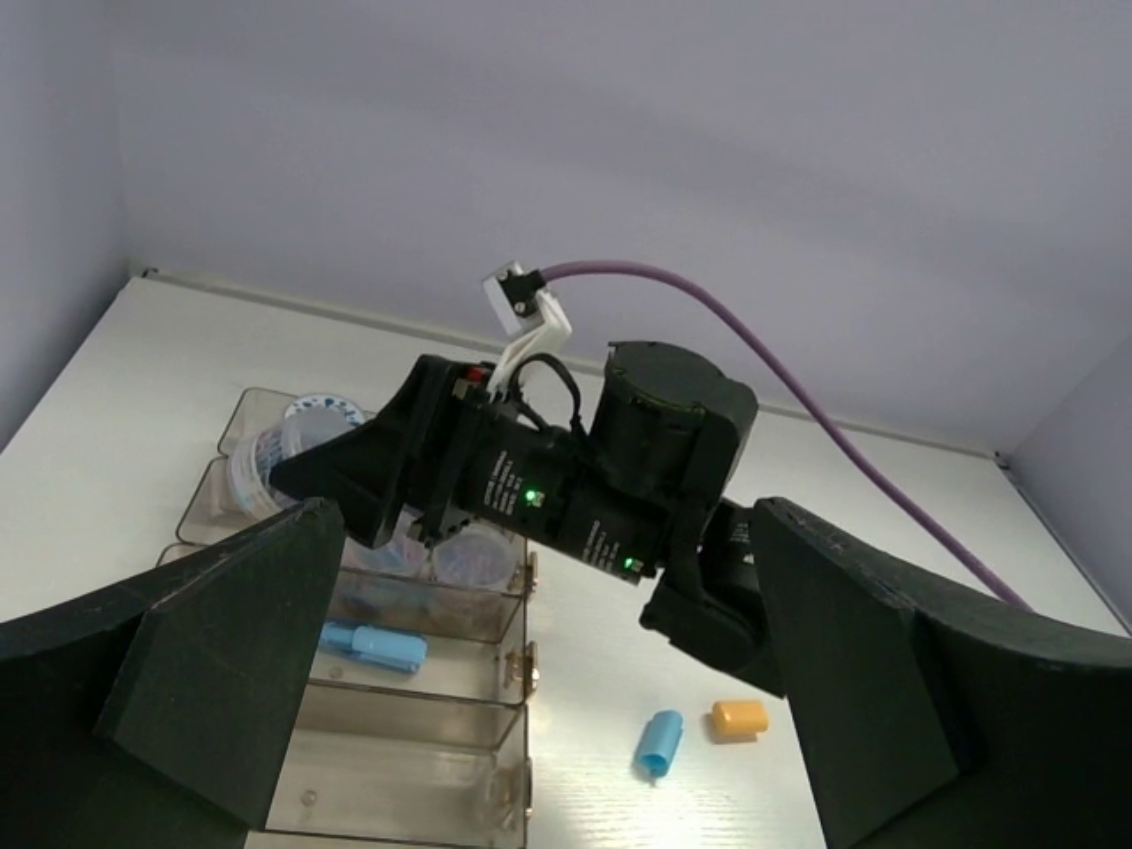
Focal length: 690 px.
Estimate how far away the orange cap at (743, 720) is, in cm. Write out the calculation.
Physical size ~ 4.5 cm
Opposite edges: (708, 723), (768, 719)
Size in pixels = sqrt((768 - 708)**2 + (723 - 719)**2) = 60 px
Depth = focal length * physical size / size in pixels = 690 * 4.5 / 60 = 51.8 cm
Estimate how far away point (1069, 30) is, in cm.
64.3
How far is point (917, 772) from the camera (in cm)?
8.0
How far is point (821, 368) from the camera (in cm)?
88.2
